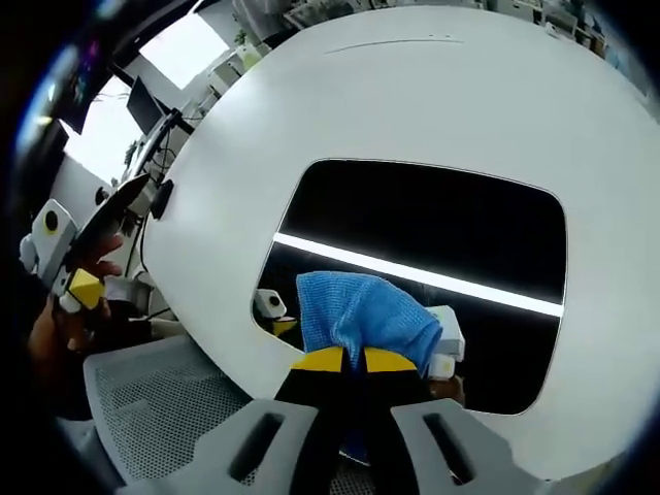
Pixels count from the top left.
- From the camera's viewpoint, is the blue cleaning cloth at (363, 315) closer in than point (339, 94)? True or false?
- True
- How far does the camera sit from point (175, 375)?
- Approximately 15.3 cm
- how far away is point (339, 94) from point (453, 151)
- Approximately 18.0 cm
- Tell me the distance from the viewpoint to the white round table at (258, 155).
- Approximately 25.3 cm
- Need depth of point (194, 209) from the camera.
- Approximately 28.4 cm
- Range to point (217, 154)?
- Approximately 32.1 cm
